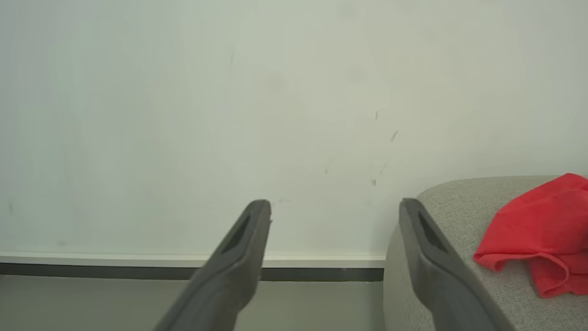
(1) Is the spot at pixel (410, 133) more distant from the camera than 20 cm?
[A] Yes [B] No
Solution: [A]
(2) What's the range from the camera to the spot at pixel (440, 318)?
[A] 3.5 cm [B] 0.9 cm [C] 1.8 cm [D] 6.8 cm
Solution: [D]
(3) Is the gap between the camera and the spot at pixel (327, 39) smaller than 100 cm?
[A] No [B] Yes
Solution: [B]
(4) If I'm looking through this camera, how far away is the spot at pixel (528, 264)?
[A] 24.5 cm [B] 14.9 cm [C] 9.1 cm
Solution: [A]
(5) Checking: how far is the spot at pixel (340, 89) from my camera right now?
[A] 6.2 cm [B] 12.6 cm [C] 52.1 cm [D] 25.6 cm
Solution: [C]
